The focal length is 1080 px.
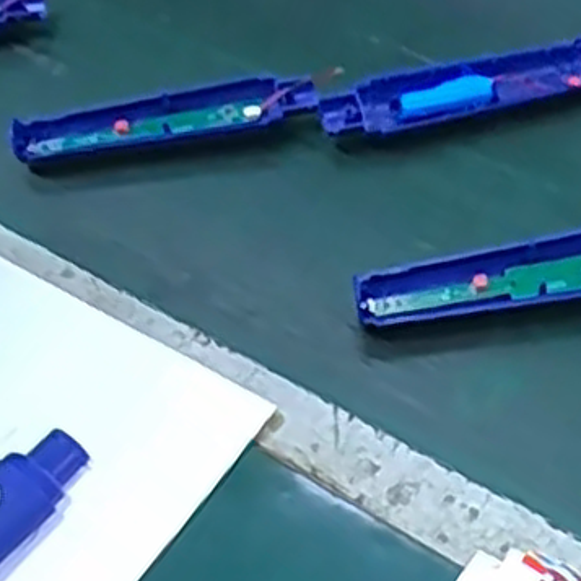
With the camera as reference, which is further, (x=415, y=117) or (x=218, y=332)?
(x=415, y=117)

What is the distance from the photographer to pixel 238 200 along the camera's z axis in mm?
608

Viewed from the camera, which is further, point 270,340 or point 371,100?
point 371,100

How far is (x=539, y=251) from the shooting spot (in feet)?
1.728

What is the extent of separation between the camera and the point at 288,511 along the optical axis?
1.509ft

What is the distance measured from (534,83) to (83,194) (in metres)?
0.265

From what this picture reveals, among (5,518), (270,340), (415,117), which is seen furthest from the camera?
(415,117)

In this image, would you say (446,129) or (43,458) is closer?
(43,458)

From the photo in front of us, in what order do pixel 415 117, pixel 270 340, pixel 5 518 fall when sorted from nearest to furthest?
pixel 5 518 < pixel 270 340 < pixel 415 117

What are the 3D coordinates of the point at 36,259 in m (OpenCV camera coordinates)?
(-0.134, -0.016, 0.576)

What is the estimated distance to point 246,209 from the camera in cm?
60.4

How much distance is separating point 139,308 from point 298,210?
110 millimetres

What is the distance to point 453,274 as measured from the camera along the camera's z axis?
52.9cm

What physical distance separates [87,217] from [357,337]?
0.175 meters

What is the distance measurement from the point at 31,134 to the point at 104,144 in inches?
1.67

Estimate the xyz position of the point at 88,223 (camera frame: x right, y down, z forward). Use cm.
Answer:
(-11.3, -3.7, 61.2)

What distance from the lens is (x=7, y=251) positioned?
57.3cm

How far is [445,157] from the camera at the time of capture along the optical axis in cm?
61.8

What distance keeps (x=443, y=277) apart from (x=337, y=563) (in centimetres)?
15.9

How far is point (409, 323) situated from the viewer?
528mm

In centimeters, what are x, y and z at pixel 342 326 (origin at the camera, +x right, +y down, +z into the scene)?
(2.7, 1.9, 55.3)

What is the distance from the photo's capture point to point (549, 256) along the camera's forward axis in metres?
0.527

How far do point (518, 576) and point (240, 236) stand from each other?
0.259 m
